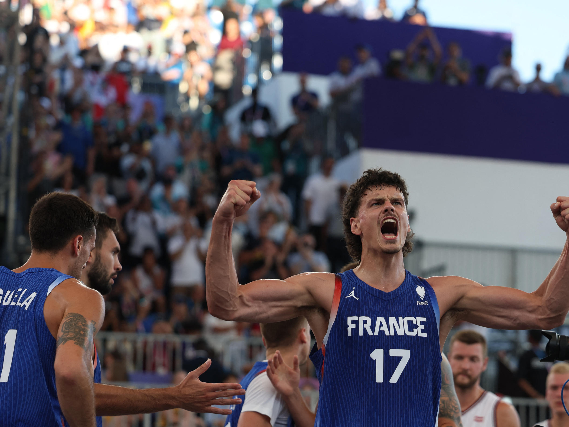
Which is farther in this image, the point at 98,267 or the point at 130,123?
the point at 130,123

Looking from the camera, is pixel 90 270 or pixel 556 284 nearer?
pixel 556 284

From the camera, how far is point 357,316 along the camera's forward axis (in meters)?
4.02

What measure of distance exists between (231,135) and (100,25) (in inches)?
169

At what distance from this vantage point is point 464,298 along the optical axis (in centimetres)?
424

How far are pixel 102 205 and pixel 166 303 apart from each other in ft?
5.73

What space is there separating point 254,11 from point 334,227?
801cm

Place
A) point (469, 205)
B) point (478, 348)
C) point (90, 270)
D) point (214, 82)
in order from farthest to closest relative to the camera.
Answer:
1. point (214, 82)
2. point (469, 205)
3. point (478, 348)
4. point (90, 270)

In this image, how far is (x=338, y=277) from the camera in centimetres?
418

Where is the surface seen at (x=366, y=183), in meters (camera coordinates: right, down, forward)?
(0.46, -0.17, 4.48)

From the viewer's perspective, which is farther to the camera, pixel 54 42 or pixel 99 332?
pixel 54 42

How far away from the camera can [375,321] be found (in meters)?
4.00

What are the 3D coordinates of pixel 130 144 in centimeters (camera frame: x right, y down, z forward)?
(-273, -123, 1435)

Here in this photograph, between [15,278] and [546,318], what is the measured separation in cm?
268

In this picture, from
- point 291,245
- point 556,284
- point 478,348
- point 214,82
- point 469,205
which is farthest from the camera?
point 214,82

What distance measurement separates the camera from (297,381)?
4.63 metres

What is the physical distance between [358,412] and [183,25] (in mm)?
17580

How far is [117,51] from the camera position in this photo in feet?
63.4

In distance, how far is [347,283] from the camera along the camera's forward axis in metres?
4.16

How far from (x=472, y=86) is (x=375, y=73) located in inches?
74.9

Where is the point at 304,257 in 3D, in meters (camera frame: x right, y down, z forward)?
(0.31, 0.69, 12.78)

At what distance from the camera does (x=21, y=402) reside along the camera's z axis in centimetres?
379

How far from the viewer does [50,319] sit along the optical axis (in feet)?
12.7
